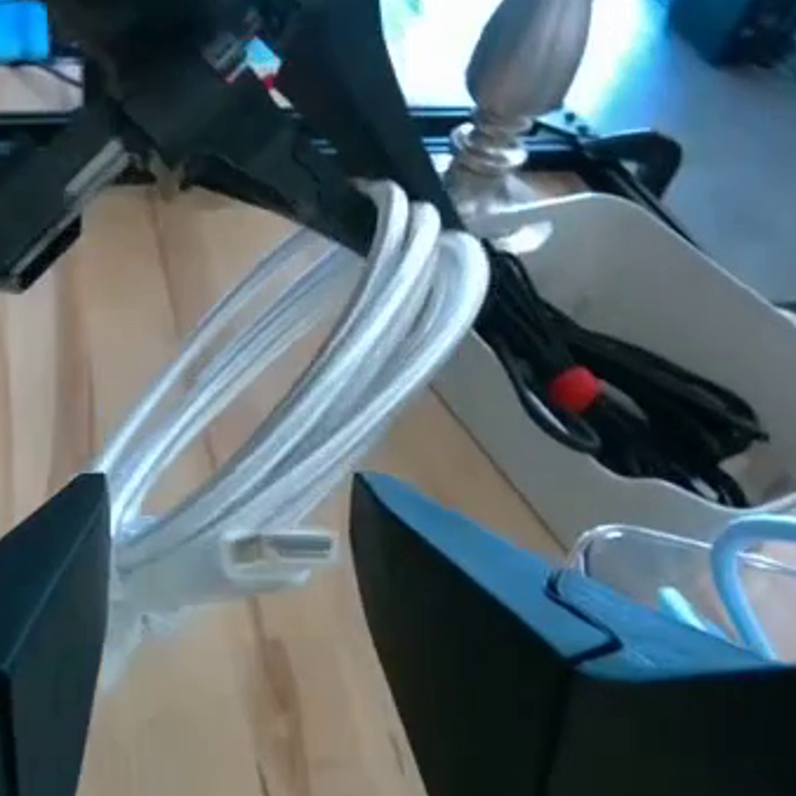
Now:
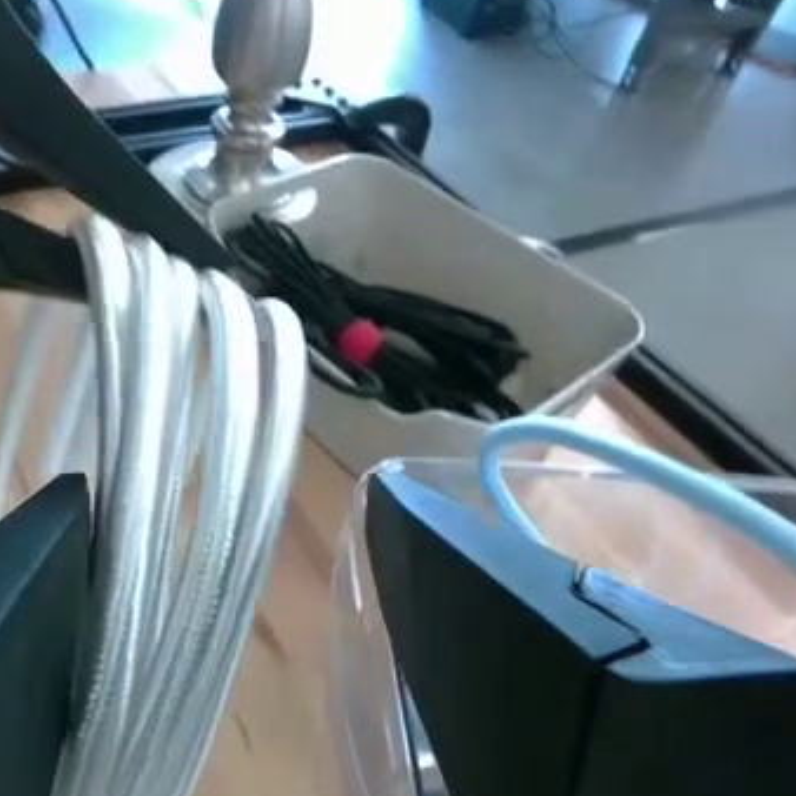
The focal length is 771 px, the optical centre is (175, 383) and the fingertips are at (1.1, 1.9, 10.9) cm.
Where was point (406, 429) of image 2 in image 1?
[625, 495]
